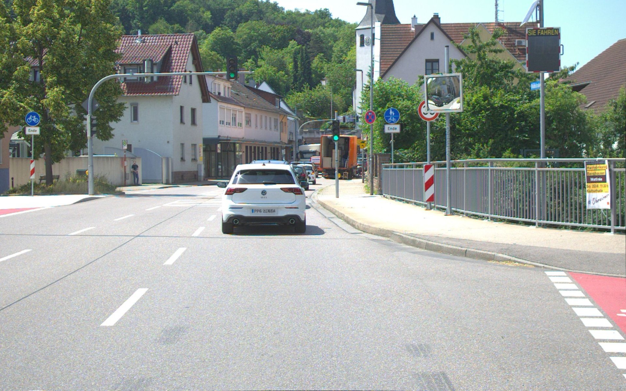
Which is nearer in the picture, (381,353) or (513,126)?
(381,353)

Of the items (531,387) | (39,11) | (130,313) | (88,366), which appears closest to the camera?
(531,387)

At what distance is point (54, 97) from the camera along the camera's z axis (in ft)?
172

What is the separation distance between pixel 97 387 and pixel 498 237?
1233 cm

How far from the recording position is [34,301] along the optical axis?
484 inches

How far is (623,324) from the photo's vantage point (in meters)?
10.7

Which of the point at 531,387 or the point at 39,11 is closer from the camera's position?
the point at 531,387

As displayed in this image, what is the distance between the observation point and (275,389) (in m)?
7.70

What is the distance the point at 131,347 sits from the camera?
9.31 m

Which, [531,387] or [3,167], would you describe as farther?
[3,167]

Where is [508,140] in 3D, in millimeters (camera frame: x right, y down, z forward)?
(8152, -2077, 46001)

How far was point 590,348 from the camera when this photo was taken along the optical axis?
940cm

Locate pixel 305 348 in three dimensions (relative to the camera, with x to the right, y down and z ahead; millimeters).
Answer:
(-49, 1305, 9364)

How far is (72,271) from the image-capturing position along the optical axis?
50.9ft

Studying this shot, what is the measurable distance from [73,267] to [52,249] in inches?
127

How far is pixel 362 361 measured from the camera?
866 centimetres

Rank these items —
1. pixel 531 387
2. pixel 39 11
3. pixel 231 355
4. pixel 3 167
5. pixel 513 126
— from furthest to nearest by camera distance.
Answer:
pixel 3 167 → pixel 39 11 → pixel 513 126 → pixel 231 355 → pixel 531 387

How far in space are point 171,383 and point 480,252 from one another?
9823mm

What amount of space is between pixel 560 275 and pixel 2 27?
1601 inches

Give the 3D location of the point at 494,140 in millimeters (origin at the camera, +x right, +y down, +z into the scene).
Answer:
(7567, -2081, 46079)

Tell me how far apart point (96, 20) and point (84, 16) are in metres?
1.07

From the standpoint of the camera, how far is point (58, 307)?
1181cm

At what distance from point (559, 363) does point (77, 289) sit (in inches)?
261
